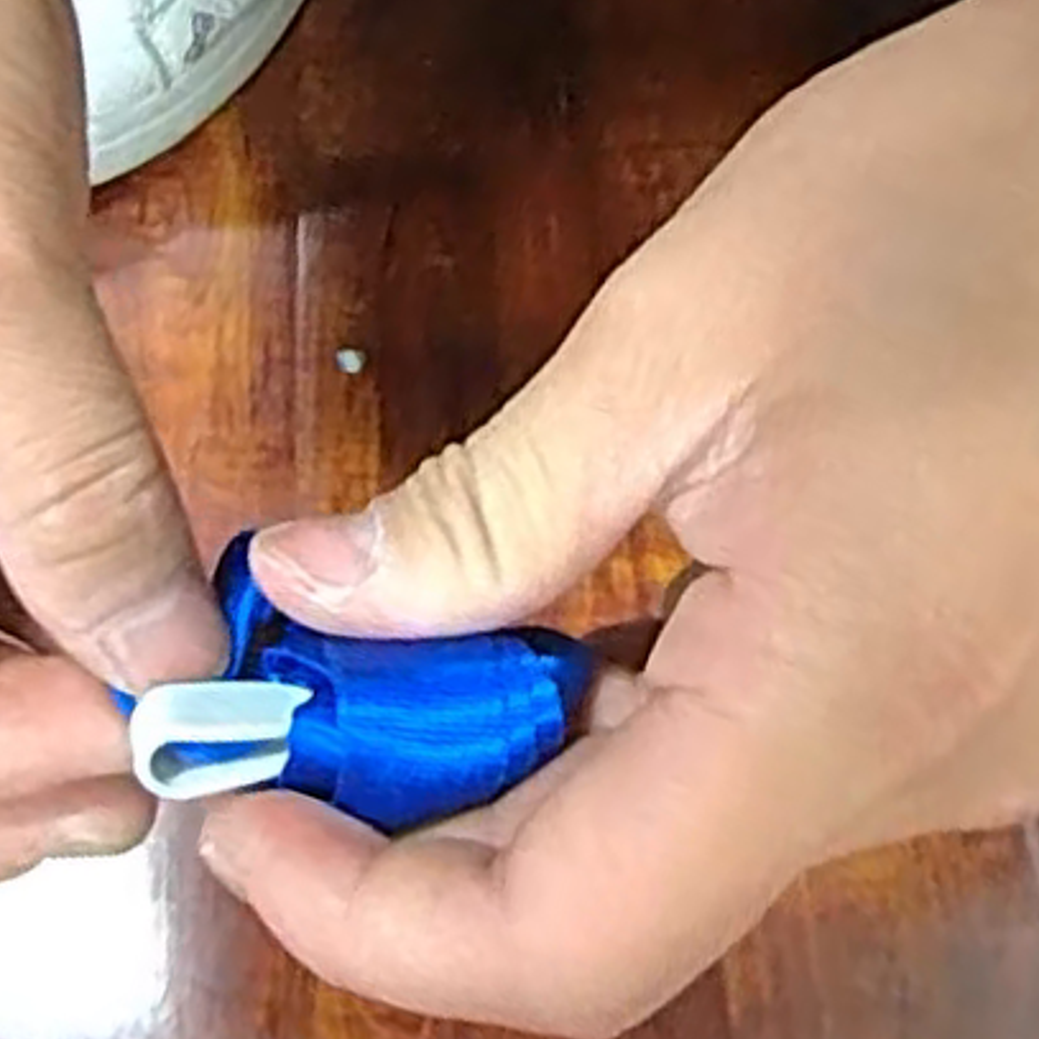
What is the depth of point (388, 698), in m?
0.15
